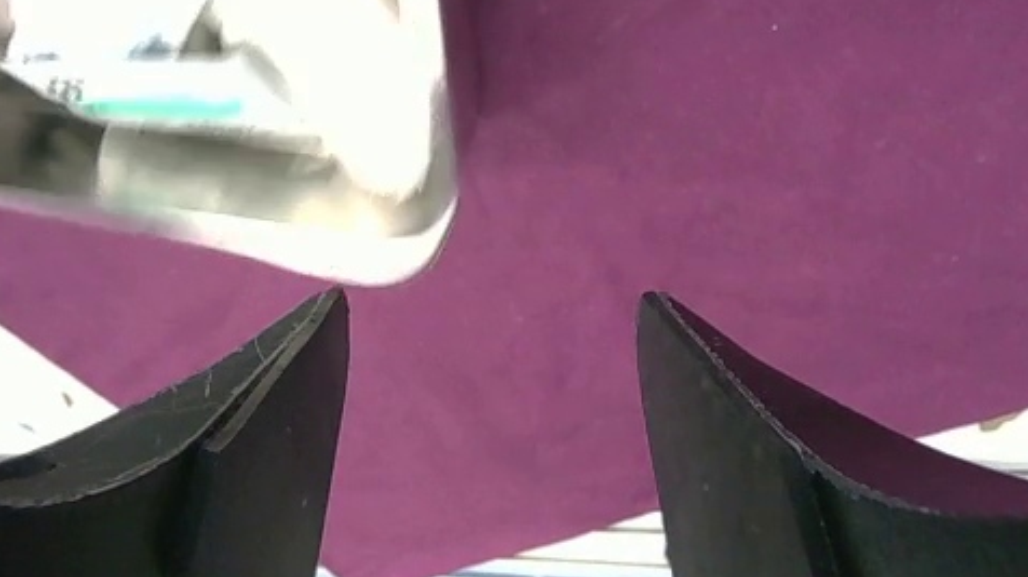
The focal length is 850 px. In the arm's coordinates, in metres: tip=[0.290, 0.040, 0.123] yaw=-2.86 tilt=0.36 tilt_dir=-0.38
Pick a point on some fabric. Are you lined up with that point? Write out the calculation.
Fabric: pixel (815, 3)
Spot straight below the gripper: (609, 38)
Gap right in the picture: about 0.051 m
Gap up in the picture: about 0.018 m
Picture right, in the arm's axes = (cos(yaw), sin(yaw)) = (cos(-2.86), sin(-2.86)) = (-0.961, -0.278)
Picture up, in the arm's axes = (-sin(yaw), cos(yaw)) = (0.278, -0.961)
Move = gap right * picture right + gap up * picture up = 0.051 * (-0.961, -0.278) + 0.018 * (0.278, -0.961) = (-0.044, -0.031) m
Target = tip + move = (0.290, 0.040) + (-0.044, -0.031) = (0.246, 0.009) m
Distance to move = sqrt((-0.044)^2 + (-0.031)^2) = 0.054 m
Lined up (within 0.02 m)? 0.054 >= 0.02, so no
